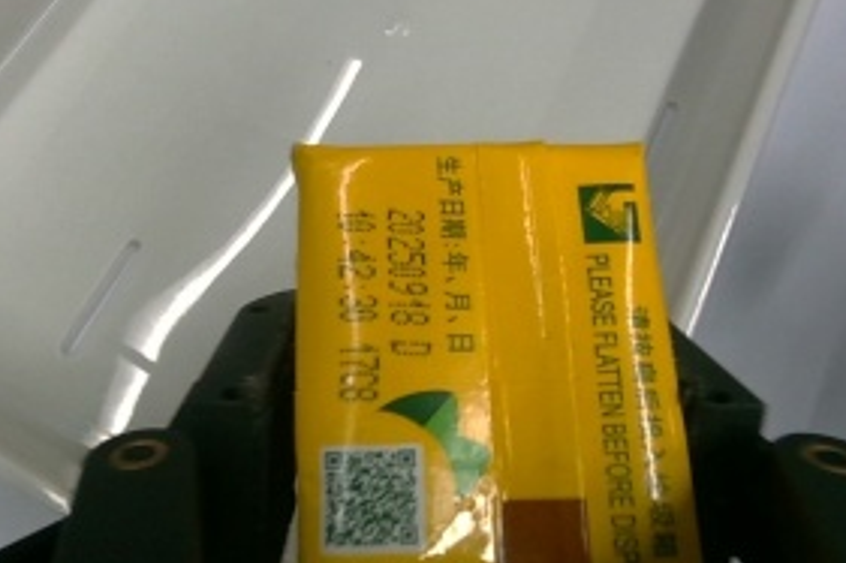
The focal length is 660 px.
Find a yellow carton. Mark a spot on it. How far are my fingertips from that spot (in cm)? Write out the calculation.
Where the fingertips would meet: pixel (441, 344), depth ≈ 11.4 cm
Yellow carton: pixel (498, 513), depth ≈ 6.9 cm
Ahead = object depth - fingertip depth = 6.9 - 11.4 = -4.5 cm
Right of the fingertips ≈ 0.2 cm
Down from the fingertips ≈ 1.5 cm
Straight-line distance = √(ahead² + right² + down²) = √((-4.5)² + 0.2² + 1.5²) = 4.7 cm
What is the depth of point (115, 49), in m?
0.204
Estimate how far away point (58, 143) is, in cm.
19.4
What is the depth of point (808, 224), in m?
0.199
